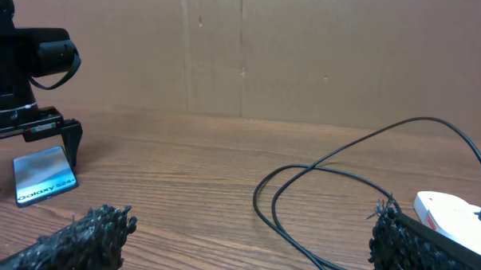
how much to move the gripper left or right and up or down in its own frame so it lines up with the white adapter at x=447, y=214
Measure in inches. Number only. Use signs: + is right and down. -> 8.5, 5.4
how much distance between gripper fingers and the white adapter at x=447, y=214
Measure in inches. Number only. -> 11.6
